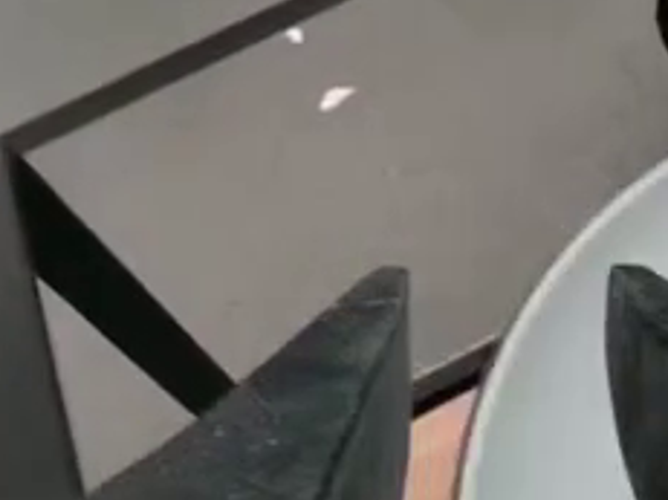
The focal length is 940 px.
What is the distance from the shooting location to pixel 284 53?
166.4 centimetres

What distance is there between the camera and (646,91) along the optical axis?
1.409m

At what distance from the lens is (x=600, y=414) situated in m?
0.187

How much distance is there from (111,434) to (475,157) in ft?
2.162

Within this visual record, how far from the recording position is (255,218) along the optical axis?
1490 mm

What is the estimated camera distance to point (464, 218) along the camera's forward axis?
1.380 m

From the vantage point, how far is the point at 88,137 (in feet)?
5.544

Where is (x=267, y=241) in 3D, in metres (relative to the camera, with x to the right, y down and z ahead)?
(-0.098, -0.016, 1.460)

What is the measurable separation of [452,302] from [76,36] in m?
0.978

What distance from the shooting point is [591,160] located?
53.89 inches

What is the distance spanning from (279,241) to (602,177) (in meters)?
0.497

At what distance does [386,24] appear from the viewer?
1.631 metres

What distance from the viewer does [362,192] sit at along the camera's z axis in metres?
1.458

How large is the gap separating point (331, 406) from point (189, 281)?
1.406m

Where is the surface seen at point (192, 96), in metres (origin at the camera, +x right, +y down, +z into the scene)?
(-0.246, -0.273, 1.671)

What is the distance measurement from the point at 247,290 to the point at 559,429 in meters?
1.250

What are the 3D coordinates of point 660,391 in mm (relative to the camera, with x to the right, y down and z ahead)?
(31, 13, 86)

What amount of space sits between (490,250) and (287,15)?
0.649m
